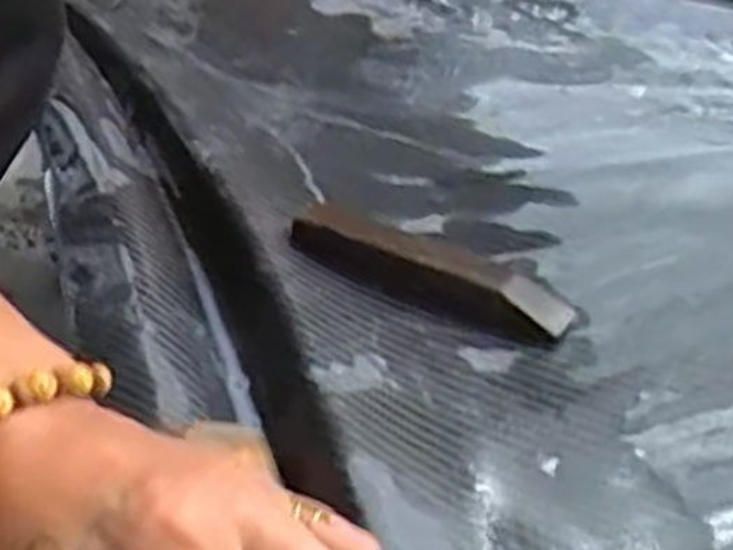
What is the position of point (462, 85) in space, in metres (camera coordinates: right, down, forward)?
(0.059, -0.115, 0.612)

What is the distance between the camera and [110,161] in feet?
1.760

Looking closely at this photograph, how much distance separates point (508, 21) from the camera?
2.289 ft

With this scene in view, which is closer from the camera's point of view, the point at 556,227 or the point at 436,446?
the point at 436,446

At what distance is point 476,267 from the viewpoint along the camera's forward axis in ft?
1.423

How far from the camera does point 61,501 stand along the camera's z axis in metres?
0.276

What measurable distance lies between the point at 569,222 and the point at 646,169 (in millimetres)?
68

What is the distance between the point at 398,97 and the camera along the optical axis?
604 mm

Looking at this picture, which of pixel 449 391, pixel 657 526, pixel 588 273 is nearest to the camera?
pixel 657 526

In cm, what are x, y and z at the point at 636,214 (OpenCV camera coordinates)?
(13.2, -2.9, 48.1)

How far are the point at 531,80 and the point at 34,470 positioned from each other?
1.419 ft

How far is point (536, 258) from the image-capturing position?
0.465 metres

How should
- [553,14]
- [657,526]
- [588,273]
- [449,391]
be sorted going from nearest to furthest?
[657,526]
[449,391]
[588,273]
[553,14]

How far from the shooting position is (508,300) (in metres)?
0.424

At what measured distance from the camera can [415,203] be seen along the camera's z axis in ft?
1.658

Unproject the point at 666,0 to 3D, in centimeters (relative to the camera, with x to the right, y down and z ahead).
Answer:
(23.2, -21.0, 77.6)

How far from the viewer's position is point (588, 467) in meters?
0.372

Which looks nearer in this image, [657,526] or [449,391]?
[657,526]

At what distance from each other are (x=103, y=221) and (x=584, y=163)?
25.7 centimetres

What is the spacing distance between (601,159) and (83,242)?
0.280m

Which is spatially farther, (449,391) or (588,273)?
(588,273)

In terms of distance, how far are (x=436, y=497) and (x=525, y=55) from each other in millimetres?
378

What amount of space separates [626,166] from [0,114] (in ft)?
1.083
